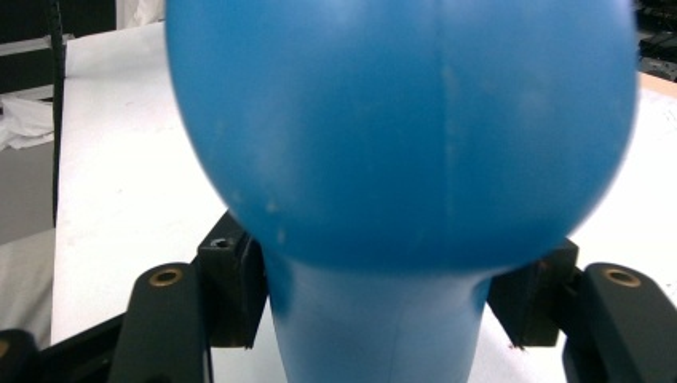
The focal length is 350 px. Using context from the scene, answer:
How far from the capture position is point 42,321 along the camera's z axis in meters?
0.354

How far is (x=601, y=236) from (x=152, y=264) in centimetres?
26.5

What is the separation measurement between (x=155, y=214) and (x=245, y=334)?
0.188 metres

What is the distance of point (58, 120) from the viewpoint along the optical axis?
0.404 meters

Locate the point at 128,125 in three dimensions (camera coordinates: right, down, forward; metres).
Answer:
(-0.195, -0.061, 0.321)

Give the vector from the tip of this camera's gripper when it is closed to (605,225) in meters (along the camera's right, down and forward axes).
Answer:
(0.155, 0.015, 0.099)

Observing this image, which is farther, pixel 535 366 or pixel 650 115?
pixel 650 115

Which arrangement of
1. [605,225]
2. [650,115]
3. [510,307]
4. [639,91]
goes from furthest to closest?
[639,91]
[650,115]
[605,225]
[510,307]

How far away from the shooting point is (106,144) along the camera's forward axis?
0.299 meters

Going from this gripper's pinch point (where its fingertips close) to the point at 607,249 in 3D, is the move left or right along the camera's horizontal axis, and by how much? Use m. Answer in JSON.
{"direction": "right", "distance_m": 0.146}

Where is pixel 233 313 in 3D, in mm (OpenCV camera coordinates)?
(-22, 26, 73)

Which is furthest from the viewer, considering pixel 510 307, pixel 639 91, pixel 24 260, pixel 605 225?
pixel 24 260

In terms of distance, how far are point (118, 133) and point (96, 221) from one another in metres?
0.114

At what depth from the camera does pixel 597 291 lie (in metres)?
0.062

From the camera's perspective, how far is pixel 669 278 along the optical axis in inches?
7.20

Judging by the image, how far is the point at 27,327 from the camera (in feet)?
1.134

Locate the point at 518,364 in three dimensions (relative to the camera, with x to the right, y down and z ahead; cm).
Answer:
(8.0, 7.7, 15.3)

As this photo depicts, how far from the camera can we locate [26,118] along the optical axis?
145.9 cm

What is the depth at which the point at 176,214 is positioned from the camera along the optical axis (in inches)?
9.11

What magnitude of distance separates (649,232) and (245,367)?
0.240 metres

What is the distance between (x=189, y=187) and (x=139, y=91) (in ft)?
0.634

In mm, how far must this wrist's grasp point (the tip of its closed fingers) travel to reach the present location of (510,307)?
50

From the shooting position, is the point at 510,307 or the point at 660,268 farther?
the point at 660,268

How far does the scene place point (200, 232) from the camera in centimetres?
21.9

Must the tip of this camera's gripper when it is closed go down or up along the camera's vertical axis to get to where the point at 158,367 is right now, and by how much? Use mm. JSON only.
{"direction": "down", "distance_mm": 17}
